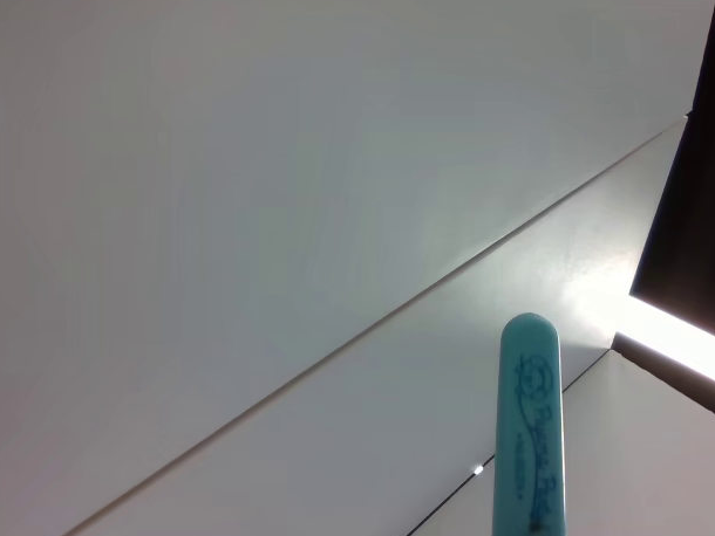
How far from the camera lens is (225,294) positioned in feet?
1.441

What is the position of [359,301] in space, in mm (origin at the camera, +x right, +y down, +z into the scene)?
(1, 26, 547)

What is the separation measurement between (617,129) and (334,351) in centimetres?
38.1

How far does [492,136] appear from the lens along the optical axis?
1.841ft

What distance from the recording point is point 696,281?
2543 millimetres

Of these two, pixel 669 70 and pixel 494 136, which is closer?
pixel 494 136

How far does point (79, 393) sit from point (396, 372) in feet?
1.046

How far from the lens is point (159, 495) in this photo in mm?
490

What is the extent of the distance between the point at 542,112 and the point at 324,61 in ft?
0.859

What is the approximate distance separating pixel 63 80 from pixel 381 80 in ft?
0.642

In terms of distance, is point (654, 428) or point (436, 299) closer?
point (436, 299)

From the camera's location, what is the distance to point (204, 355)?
17.88 inches

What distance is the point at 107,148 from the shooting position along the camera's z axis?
338 mm

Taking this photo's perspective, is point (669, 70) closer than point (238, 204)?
No

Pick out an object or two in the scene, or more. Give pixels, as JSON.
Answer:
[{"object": "teal handle", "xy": [528, 440]}]

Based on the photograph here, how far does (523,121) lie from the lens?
58.2 centimetres

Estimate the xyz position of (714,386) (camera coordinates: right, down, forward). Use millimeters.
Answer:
(1074, 359, 2178)

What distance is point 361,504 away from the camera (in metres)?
0.742
